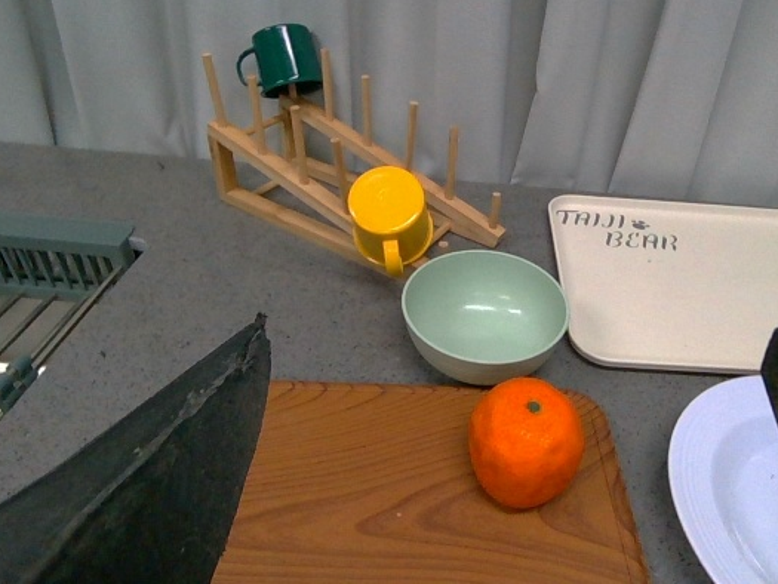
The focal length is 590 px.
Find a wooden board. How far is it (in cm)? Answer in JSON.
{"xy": [363, 491], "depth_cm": 38.7}
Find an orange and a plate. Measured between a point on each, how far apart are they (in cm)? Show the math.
Orange: at (525, 432), depth ~ 35.4 cm
Plate: at (746, 528), depth ~ 38.0 cm
Offset in the image plane ~ 16.3 cm
Depth offset = 38.0 - 35.4 = 2.6 cm
Straight-line distance = sqrt(offset in the image plane**2 + depth offset**2) = sqrt(16.3**2 + 2.6**2) = 16.5 cm
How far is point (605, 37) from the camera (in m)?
0.66
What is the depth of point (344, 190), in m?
0.57
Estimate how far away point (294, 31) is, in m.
0.68
